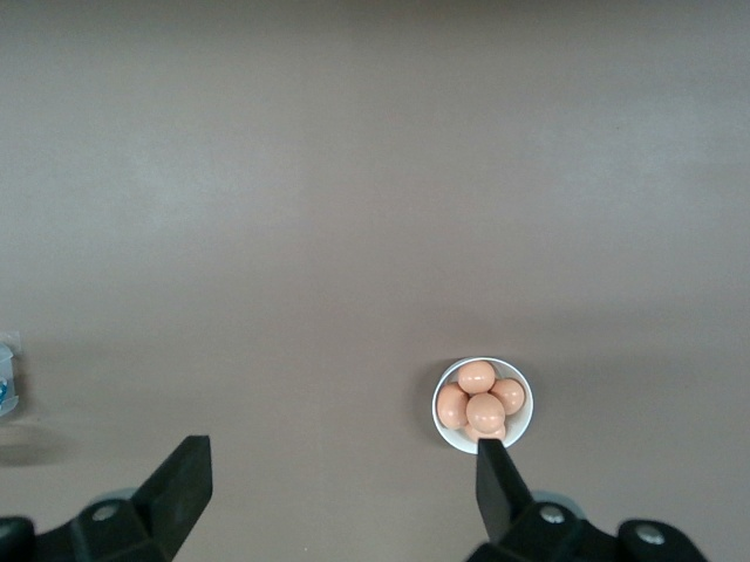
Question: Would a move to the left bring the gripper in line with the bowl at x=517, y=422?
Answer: no

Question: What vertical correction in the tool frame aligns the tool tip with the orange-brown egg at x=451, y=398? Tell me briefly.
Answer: It's 11.7 centimeters down in the gripper's frame.

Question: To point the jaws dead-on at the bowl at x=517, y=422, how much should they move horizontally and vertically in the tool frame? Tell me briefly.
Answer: Go 18.0 centimeters to the right and 14.9 centimeters down.

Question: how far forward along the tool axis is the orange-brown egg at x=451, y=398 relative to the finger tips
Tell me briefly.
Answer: 35.2 centimeters ahead.

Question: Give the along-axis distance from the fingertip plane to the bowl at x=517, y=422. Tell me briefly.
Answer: Approximately 35.8 centimeters.

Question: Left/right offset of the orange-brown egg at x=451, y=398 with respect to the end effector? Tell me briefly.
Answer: It comes to 10.0 centimeters to the right.

